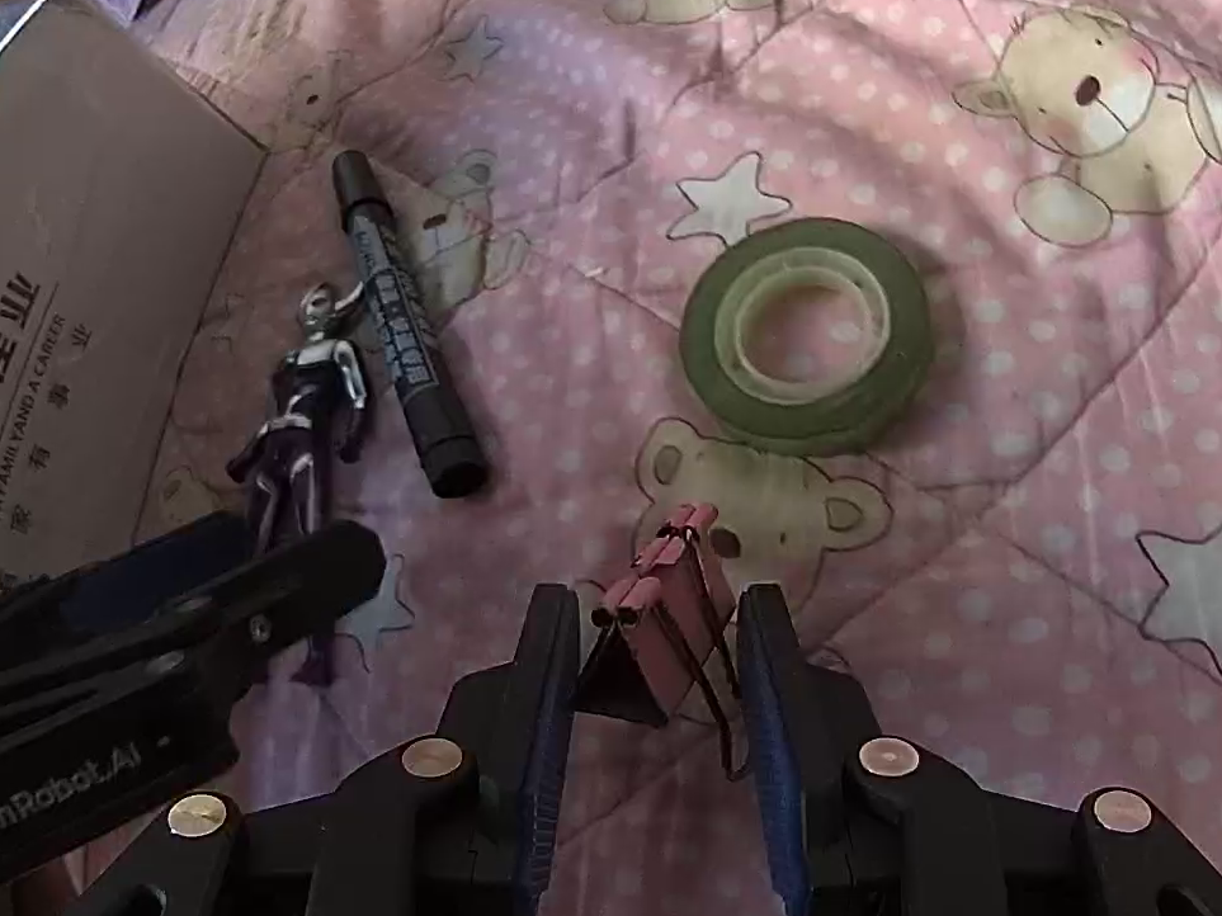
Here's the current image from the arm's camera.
The width of the tape roll is 48 millimeters.
The camera sees the tape roll at a depth of 155 millimeters.
Seen from the camera, of the marker and the binder clip at pixel <661, 621> the further one is the marker.
